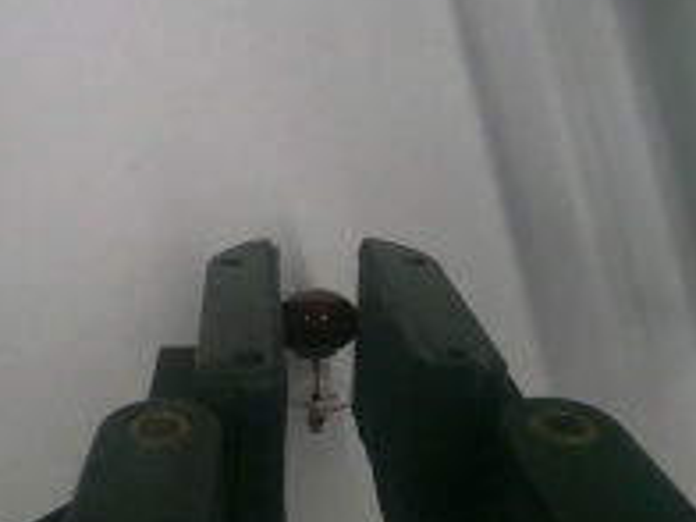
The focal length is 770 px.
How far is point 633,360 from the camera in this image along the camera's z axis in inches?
5.20

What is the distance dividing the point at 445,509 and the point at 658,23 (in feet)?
0.280

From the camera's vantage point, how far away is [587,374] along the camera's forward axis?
130 mm

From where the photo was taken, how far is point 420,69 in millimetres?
127

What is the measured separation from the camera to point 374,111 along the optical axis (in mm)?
125

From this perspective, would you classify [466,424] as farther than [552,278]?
No

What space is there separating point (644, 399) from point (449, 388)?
0.236ft

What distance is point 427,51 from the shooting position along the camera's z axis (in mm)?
127

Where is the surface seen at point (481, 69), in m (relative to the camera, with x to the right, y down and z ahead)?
(0.021, -0.031, 0.129)

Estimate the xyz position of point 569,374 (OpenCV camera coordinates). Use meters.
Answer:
(0.035, 0.018, 0.130)

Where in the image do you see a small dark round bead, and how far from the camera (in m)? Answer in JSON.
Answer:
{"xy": [321, 321], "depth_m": 0.090}

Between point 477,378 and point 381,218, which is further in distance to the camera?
point 381,218

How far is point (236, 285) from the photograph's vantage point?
3.41 inches

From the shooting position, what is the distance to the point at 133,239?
117 mm

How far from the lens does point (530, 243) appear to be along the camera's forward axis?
129mm

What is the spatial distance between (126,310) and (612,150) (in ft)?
0.271

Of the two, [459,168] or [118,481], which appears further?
[459,168]

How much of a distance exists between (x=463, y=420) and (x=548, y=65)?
7.8 centimetres
